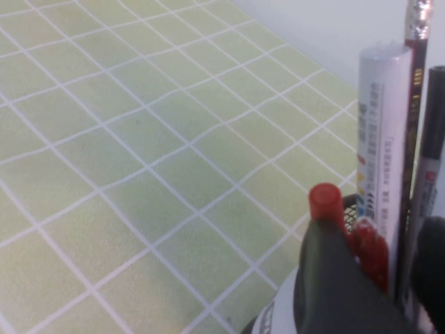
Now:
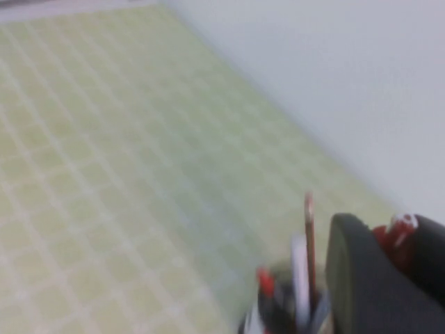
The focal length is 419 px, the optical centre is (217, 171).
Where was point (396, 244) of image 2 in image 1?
on the gripper
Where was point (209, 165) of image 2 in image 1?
[105, 55]
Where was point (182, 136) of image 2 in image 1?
[53, 13]
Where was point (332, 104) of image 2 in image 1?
out of view
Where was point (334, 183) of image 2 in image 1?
[309, 79]
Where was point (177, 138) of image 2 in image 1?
[44, 16]
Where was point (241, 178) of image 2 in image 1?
[163, 73]
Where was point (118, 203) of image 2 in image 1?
out of view
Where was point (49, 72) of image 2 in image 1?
out of view
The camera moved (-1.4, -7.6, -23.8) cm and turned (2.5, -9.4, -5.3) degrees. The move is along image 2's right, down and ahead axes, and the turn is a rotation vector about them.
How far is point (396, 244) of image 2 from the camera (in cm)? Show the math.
Match in image 1: it moves with the camera, so can't triangulate
Depth ≈ 11.7 cm
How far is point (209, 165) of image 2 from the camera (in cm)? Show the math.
Match in image 1: (105, 55)
Lens distortion: small
With the camera's turn undone = (105, 55) rotated by (-2.5, 9.4, 5.3) degrees = (187, 71)
Disparity in y = 71 − 165 = -94 px
Pixels from centre = 71 − 171 = -100 px
Depth = (focal length × move down − pixels from centre × move ahead) / disparity = (419 × (-7.6) − (-100) × (-23.8)) / (-94) = (-3184.4 − 2380) / (-94) = -5564.4 / (-94) = 59.2 cm
